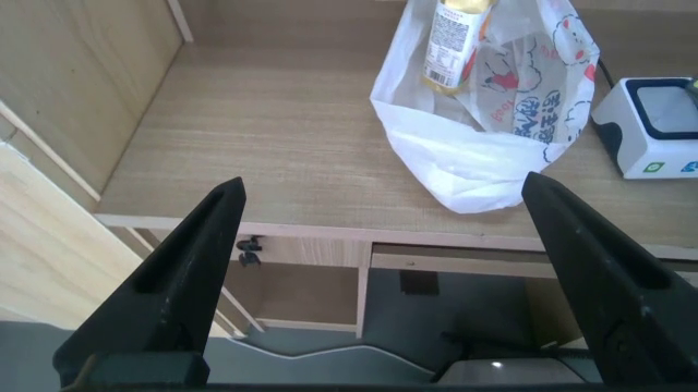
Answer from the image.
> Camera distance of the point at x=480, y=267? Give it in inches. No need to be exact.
19 in
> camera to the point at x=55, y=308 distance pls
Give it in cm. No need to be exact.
78 cm
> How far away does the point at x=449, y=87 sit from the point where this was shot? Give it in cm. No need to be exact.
50 cm
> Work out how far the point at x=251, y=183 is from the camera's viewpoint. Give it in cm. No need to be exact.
42 cm
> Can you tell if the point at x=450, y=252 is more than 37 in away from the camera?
no
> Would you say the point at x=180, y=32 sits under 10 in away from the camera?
no
